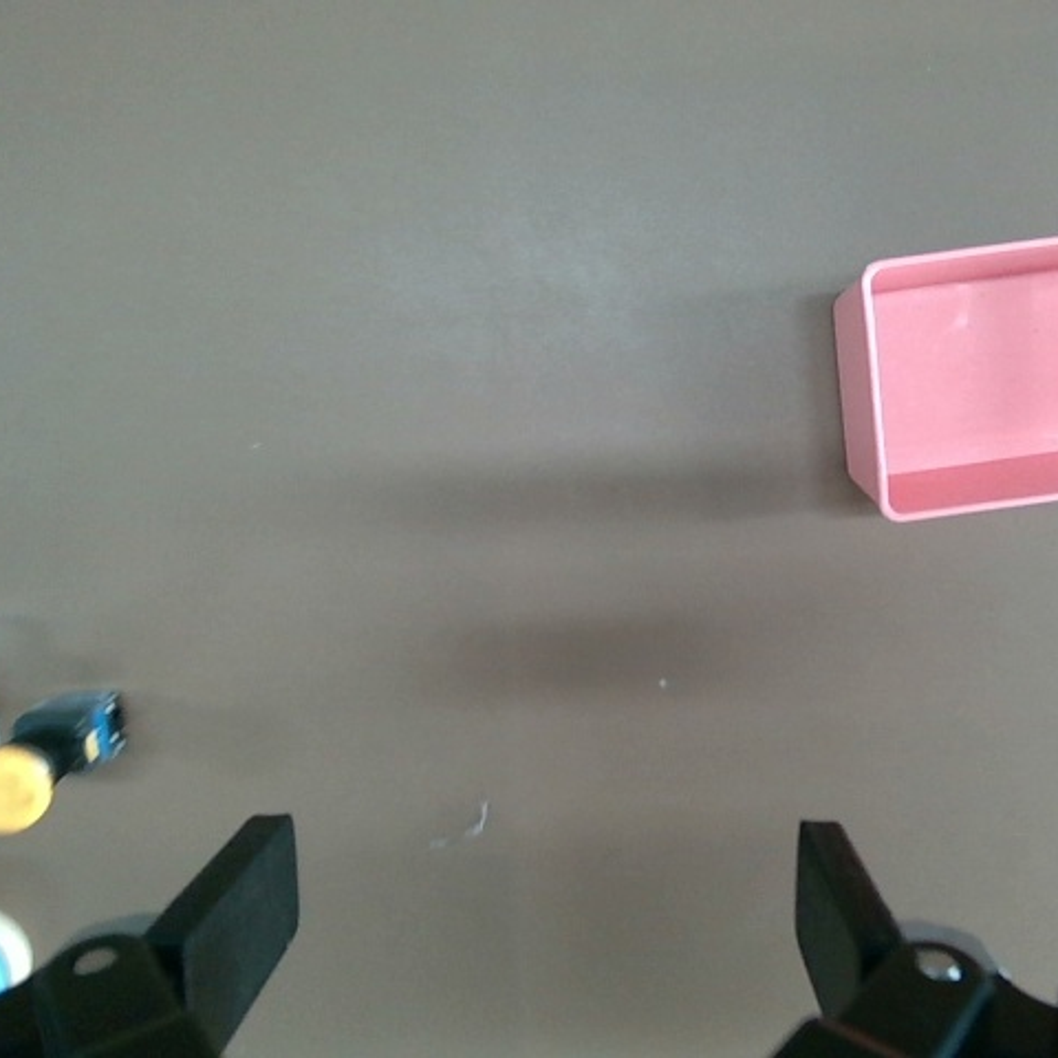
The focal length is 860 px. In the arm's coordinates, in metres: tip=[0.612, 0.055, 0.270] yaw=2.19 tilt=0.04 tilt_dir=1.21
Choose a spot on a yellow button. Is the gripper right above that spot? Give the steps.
Yellow button: at (1, 792)
Where the gripper would land: (573, 570)
Gap right in the image ≈ -0.249 m
Gap up in the image ≈ -0.079 m
Image right, in the arm's axes = (cos(yaw), sin(yaw)) = (cos(2.19), sin(2.19)) = (-0.580, 0.814)
Image up, in the arm's axes = (-sin(yaw), cos(yaw)) = (-0.814, -0.580)
Move = gap right * image right + gap up * image up = -0.249 * (-0.580, 0.814) + (-0.079) * (-0.814, -0.580) = (0.209, -0.157) m
New position = tip + move = (0.612, 0.055) + (0.209, -0.157) = (0.821, -0.102) m
Distance to move = sqrt(0.209^2 + (-0.157)^2) = 0.261 m
Lined up (within 0.02 m)? 0.261 >= 0.02, so no
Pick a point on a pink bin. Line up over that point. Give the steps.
Pink bin: at (1019, 373)
Where the gripper would land: (573, 570)
Gap right in the image ≈ 0.224 m
Gap up in the image ≈ 0.097 m
Image right, in the arm's axes = (cos(yaw), sin(yaw)) = (cos(2.19), sin(2.19)) = (-0.580, 0.814)
Image up, in the arm's axes = (-sin(yaw), cos(yaw)) = (-0.814, -0.580)
Move = gap right * image right + gap up * image up = 0.224 * (-0.580, 0.814) + 0.097 * (-0.814, -0.580) = (-0.209, 0.126) m
New position = tip + move = (0.612, 0.055) + (-0.209, 0.126) = (0.403, 0.181) m
Distance to move = sqrt((-0.209)^2 + 0.126^2) = 0.244 m
Lined up to begin with (within 0.02 m)? 0.244 >= 0.02, so no
